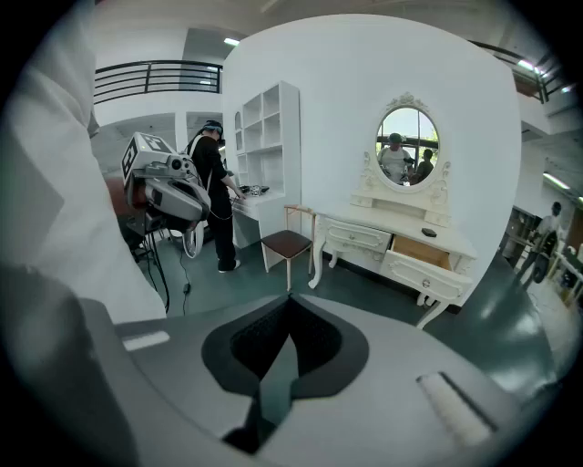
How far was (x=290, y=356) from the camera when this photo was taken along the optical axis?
2.660 ft

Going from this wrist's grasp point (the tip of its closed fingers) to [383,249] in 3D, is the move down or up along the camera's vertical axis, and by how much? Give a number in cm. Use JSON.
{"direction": "down", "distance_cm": 5.5}

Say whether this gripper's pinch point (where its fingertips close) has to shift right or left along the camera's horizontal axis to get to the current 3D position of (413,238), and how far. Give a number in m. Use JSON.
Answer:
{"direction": "right", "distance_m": 0.672}

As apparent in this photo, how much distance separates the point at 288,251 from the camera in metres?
1.198

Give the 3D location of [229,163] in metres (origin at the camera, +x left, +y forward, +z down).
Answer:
(1.206, 2.355, -1.299)

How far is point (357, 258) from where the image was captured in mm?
1469

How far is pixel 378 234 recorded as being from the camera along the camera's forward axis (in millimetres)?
737

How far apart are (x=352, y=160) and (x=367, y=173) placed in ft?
0.669

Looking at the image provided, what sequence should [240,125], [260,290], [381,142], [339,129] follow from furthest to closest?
[240,125] > [260,290] > [339,129] > [381,142]

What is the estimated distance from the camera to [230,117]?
1.981 m

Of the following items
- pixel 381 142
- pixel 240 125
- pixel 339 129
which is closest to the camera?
pixel 381 142

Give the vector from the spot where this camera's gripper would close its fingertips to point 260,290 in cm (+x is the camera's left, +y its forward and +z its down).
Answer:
(32.3, 123.2, 55.6)

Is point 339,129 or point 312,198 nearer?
point 339,129

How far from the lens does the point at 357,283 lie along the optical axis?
4.461 ft

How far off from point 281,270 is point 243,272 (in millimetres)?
464

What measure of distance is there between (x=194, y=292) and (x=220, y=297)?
1.180ft

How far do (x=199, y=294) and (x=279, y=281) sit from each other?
890mm

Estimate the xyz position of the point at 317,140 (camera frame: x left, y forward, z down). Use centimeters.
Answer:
(-26.5, 127.5, -94.4)

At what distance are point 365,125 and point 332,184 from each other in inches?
24.65

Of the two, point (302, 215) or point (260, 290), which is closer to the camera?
point (260, 290)

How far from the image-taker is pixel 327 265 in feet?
5.375

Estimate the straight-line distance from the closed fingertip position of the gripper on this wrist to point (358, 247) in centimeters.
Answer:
87.7

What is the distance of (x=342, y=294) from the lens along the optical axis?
1.255 meters

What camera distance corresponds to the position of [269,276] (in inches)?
59.30

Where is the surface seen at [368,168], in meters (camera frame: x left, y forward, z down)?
(-0.634, 1.000, -0.524)

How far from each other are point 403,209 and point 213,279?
2.027m

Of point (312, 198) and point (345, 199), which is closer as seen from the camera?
point (345, 199)
